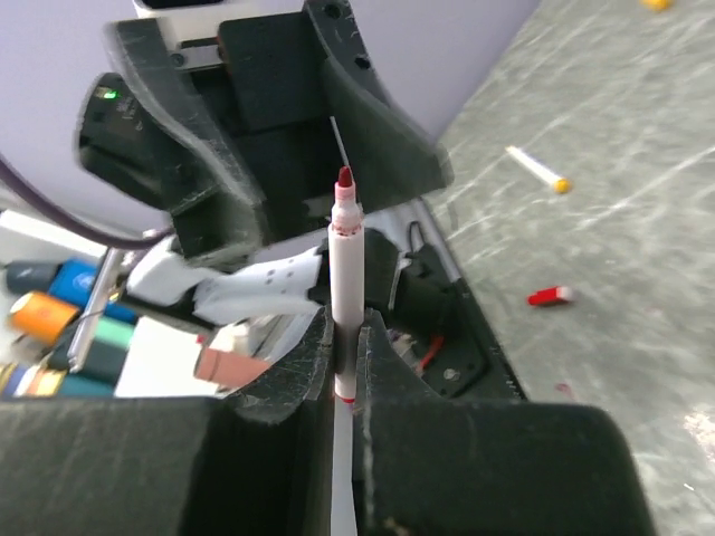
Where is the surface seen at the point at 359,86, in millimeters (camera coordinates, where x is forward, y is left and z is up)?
(176, 3, 72)

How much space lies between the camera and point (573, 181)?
0.396m

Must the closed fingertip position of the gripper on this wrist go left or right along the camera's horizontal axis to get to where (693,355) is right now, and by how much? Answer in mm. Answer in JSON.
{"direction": "right", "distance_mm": 207}

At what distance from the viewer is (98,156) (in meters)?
0.242

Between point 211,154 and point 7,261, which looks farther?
point 7,261

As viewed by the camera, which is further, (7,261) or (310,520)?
(7,261)

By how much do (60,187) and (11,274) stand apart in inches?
87.27

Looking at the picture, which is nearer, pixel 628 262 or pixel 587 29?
pixel 628 262

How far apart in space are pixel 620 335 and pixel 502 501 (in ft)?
1.087

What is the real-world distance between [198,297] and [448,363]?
0.897ft

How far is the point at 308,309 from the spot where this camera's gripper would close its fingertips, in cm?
29.5

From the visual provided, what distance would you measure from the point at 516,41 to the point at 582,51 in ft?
0.431

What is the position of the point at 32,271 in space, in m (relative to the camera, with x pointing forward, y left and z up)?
(2.345, 1.801, -0.033)

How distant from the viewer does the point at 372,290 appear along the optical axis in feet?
1.285

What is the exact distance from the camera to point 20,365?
2070 mm

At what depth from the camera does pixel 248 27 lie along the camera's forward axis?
0.634ft

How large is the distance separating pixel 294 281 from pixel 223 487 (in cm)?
39.7

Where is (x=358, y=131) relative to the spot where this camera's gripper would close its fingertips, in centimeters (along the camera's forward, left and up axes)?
(3.9, -0.2, 7.6)

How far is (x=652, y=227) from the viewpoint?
318 millimetres

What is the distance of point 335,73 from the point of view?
0.188 metres

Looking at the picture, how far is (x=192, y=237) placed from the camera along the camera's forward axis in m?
0.172

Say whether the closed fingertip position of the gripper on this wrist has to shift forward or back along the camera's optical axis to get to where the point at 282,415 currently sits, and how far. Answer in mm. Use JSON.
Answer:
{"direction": "back", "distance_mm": 93}

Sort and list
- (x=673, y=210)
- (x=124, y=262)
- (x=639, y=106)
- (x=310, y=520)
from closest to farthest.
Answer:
(x=310, y=520)
(x=673, y=210)
(x=639, y=106)
(x=124, y=262)

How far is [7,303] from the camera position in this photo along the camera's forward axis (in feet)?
7.615

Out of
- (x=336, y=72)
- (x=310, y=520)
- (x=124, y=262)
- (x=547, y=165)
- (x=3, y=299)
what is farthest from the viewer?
(x=3, y=299)

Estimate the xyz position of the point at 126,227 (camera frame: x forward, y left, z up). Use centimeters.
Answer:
(69.2, 38.0, 6.1)

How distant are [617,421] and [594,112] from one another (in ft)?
0.907
